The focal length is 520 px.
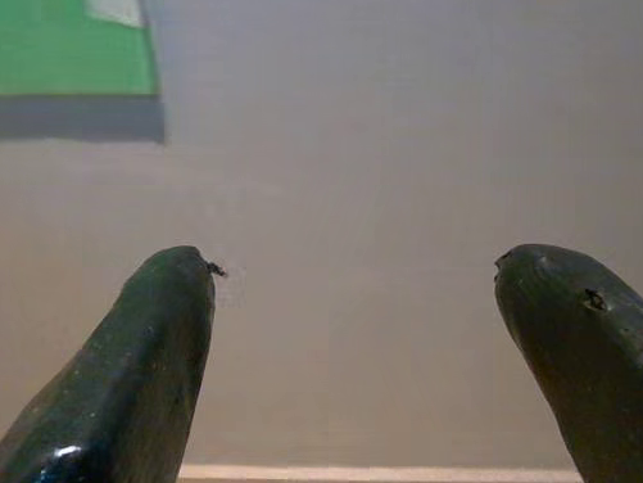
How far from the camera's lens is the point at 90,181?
18.68 inches

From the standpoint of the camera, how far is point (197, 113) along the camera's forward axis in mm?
429

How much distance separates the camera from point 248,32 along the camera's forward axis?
38.8 centimetres

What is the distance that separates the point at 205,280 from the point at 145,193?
0.41m

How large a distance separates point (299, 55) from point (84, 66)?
0.540 ft

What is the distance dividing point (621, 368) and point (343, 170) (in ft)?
1.31

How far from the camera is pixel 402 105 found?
419mm

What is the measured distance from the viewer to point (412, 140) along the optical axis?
436mm

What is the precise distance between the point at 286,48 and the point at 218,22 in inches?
2.07

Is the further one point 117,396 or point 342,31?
point 342,31

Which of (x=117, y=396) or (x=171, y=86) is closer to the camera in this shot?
(x=117, y=396)

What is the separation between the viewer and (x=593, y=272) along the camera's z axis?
0.257ft

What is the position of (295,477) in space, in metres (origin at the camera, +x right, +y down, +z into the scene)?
(-0.038, 0.350, 0.772)

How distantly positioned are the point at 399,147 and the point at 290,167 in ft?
0.32

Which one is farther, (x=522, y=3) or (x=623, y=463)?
(x=522, y=3)

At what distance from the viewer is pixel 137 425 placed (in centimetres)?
6.1

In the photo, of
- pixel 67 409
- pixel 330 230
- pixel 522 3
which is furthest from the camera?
pixel 330 230

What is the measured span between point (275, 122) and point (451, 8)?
16.0 cm

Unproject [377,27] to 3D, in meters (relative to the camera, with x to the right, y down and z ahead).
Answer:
(0.041, -0.157, 0.382)

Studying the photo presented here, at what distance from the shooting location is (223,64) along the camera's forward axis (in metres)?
0.40

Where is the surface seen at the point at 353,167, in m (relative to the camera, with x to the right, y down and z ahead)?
(0.028, -0.064, 0.455)

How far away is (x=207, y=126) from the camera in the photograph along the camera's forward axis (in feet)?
1.43

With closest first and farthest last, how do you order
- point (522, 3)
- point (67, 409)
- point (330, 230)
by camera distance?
point (67, 409) < point (522, 3) < point (330, 230)
